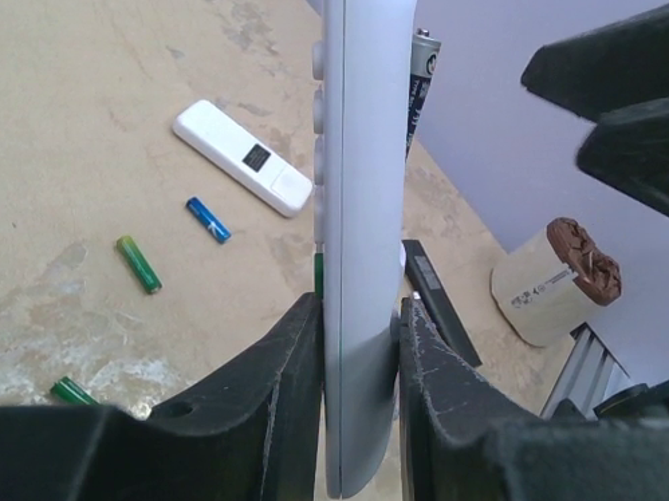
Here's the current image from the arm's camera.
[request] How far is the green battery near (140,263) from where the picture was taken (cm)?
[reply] 34.8 cm
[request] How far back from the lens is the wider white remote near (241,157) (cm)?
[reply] 46.6 cm
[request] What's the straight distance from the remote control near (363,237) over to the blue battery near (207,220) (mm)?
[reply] 330 mm
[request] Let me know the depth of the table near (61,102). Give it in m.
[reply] 0.395 m
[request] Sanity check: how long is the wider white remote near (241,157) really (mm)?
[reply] 133 mm
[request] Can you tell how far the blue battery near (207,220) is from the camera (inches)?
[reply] 16.2 in
